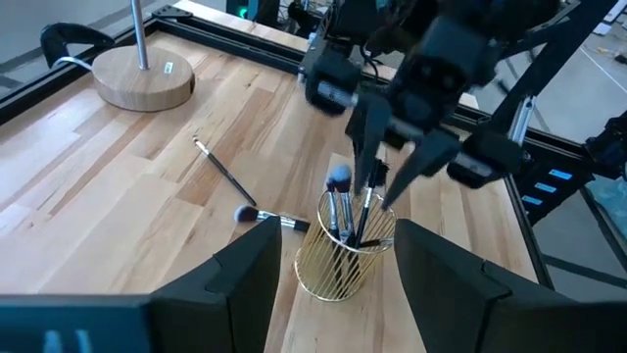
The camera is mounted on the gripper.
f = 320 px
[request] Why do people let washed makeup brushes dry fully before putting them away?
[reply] Bristles that stay damp can grow mould or bacteria and start to smell.
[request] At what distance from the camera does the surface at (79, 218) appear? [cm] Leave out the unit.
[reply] 33.4
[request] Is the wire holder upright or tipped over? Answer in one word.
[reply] Upright
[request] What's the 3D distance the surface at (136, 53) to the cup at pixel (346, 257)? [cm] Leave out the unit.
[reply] 47.2
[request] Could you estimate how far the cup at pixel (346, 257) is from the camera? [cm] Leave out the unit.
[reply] 29.0
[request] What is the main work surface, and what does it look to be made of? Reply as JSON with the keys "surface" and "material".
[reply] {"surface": "table", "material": "wood"}
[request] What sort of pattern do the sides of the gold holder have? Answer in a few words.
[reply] Thin parallel wire bars
